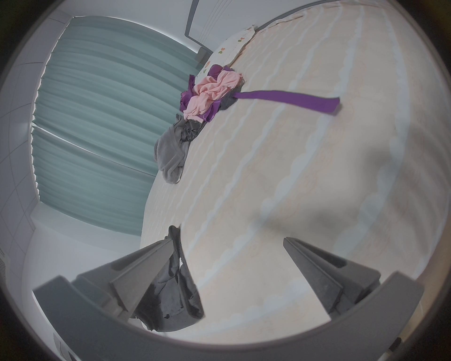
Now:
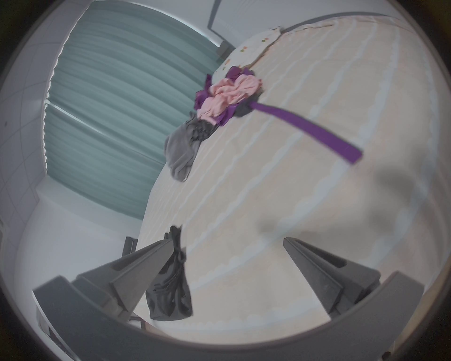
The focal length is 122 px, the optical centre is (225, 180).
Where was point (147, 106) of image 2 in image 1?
[134, 119]
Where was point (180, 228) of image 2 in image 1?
[179, 227]
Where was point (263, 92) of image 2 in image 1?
[244, 83]
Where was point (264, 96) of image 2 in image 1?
[246, 86]
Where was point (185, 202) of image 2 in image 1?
[181, 201]
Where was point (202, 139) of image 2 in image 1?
[191, 138]
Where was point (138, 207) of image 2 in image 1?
[137, 223]
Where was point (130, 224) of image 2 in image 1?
[130, 241]
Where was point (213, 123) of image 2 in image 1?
[200, 121]
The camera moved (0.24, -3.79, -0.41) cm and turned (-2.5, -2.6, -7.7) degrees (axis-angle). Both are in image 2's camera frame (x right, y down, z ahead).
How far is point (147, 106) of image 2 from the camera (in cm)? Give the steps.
Match in image 1: (134, 119)
Lens distortion: too large to triangulate
Estimated depth ~ 117.8 cm
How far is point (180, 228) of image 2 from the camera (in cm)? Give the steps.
Match in image 1: (179, 227)
Lens distortion: small
Without the rotation = (179, 227) rotated by (2.5, 2.6, 7.7) degrees = (181, 214)
Disparity in y = 214 - 228 = -14 px
Pixels from centre = 214 - 180 = 34 px
Depth = (focal length * move down - pixels from centre * move ahead) / disparity = (122 * (-3.79) - 34 * (-0.41)) / (-14) = (-462.38 - (-13.94)) / (-14) = -448.44 / (-14) = 32.0 cm
